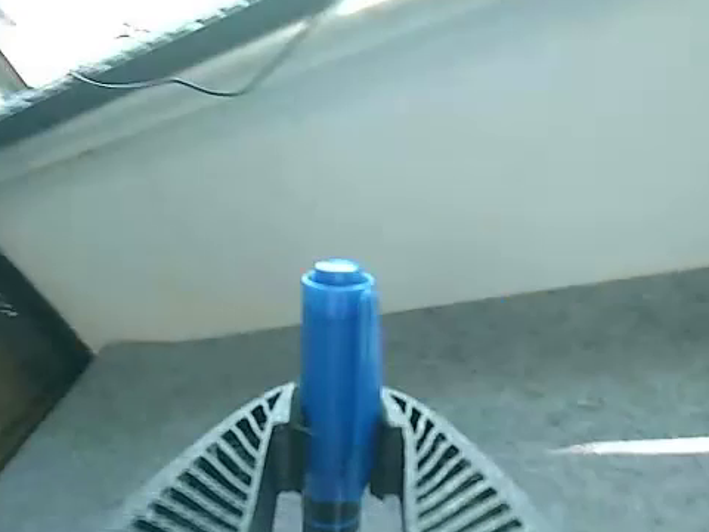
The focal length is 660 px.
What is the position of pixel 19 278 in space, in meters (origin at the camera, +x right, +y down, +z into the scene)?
(-0.370, 0.014, 0.754)

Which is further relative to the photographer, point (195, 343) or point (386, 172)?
point (195, 343)

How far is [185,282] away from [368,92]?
1.005 ft

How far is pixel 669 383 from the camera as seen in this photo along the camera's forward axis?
42.0cm

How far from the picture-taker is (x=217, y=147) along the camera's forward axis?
21.82 inches

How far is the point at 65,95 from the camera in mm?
521

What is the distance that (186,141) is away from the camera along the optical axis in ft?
1.839

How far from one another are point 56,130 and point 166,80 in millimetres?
128

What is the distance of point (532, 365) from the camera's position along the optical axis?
19.12 inches

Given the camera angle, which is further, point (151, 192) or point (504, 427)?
point (151, 192)

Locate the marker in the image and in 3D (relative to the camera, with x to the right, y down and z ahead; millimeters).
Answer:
[337, 353], at (-3, 16, 117)

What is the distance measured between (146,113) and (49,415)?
415mm

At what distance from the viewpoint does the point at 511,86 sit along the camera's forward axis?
0.446m

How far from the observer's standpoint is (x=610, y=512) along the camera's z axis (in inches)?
14.56

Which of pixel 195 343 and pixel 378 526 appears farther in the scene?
pixel 195 343

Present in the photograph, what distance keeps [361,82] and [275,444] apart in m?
0.393

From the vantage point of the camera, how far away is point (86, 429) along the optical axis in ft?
2.282

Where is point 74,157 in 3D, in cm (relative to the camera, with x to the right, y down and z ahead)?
(-25.2, -9.8, 61.3)
